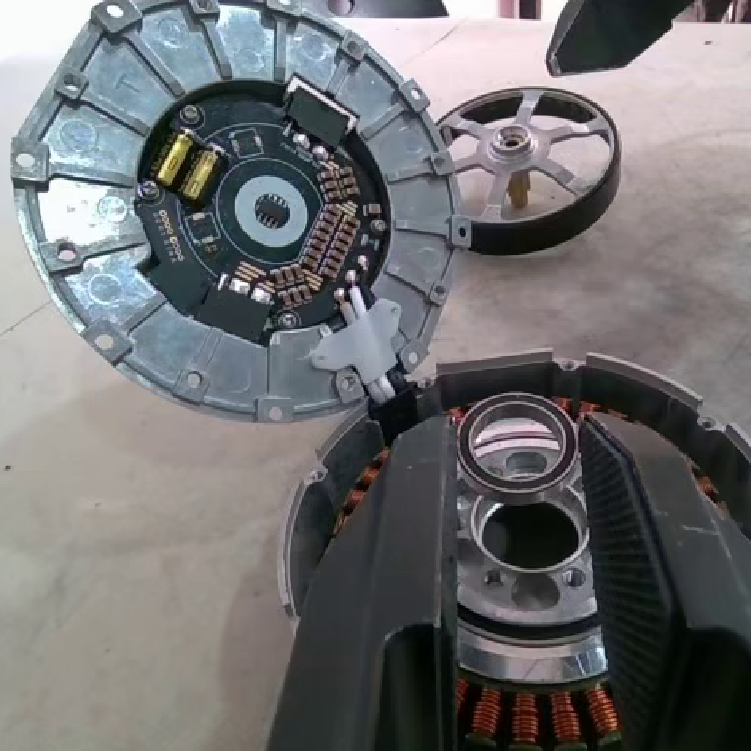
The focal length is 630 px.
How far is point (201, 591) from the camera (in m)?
0.139
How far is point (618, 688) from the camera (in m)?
0.077
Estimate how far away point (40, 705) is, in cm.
12.1
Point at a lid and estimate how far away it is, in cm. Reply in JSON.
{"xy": [244, 226], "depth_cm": 12.9}
